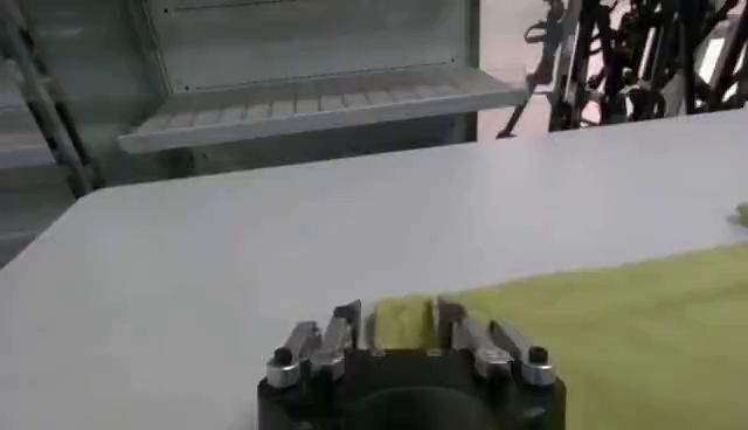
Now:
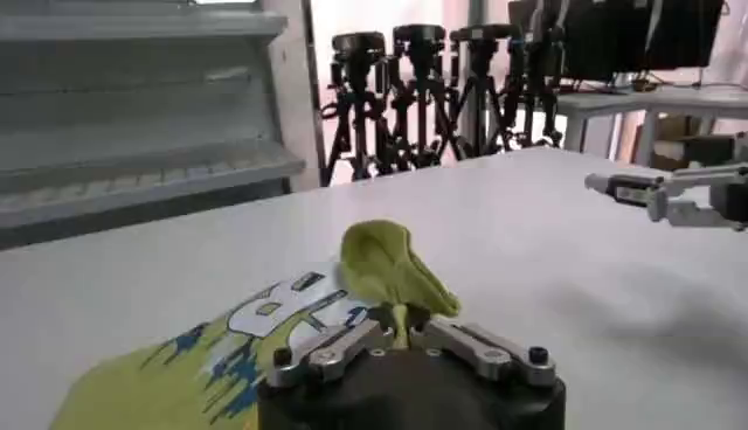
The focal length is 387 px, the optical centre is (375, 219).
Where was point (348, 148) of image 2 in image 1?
[549, 81]
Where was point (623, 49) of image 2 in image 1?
out of view
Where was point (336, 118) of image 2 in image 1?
[540, 43]
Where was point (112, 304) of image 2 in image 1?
[503, 253]
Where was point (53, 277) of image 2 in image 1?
[384, 204]
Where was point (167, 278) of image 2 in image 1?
[544, 226]
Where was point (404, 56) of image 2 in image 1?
out of view
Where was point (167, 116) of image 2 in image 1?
[363, 32]
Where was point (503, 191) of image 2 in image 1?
out of view
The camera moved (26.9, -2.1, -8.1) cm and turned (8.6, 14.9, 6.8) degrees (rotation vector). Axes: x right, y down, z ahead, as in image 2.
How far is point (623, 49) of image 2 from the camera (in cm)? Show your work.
Same point in image 1: out of view, so can't triangulate
Estimated depth ≈ 178.0 cm
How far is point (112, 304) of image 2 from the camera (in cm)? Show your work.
Same point in image 1: (503, 253)
Lens distortion: small
Without the rotation = (503, 253) rotated by (-8.6, -14.9, -6.8) degrees = (406, 300)
Disparity in x = 406 - 112 = 294 px
Pixels from centre = 406 - 375 = 31 px
Depth = (focal length · move right - pixels from centre · move ahead) / disparity = (387 · 26.9 - 31 · (-8.1)) / 294 = (10410.3 - (-251.1)) / 294 = 10661.4 / 294 = 36.3 cm
